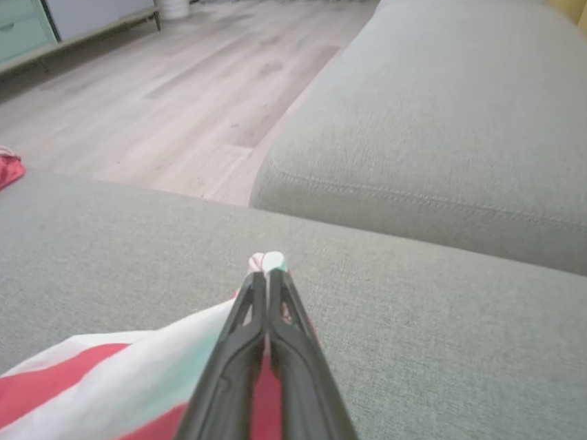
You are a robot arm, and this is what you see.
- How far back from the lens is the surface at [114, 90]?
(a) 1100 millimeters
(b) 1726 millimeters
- b
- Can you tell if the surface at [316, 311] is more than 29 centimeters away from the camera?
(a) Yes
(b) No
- b
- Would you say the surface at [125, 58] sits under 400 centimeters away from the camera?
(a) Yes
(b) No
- a
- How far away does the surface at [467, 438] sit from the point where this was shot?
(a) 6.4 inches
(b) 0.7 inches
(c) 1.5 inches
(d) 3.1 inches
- a
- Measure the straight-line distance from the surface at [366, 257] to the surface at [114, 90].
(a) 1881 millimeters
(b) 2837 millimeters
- a
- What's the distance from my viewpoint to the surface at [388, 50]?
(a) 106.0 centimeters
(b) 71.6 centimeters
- b
